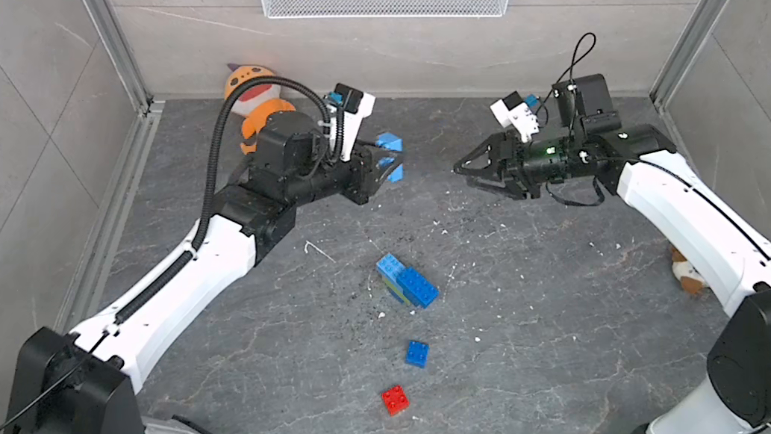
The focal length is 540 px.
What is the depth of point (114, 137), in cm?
118.2
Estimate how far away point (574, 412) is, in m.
0.818
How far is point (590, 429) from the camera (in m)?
0.802
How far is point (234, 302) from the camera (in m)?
0.927
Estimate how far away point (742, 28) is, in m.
1.004
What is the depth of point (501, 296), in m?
0.934
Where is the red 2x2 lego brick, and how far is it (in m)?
(395, 399), 0.812 m
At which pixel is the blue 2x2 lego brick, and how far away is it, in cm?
(417, 354), 84.9 cm
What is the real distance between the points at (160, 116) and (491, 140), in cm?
79.8
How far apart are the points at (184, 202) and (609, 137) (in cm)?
78.4
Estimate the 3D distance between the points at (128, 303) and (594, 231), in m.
0.827
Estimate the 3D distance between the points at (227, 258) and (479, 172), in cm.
36.2
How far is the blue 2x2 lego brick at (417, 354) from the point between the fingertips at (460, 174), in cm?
29.4
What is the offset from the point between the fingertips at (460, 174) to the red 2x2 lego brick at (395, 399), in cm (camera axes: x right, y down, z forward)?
-9.5, 33.6, 1.5
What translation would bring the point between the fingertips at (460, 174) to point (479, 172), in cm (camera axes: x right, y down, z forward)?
1.7, -0.5, -5.5
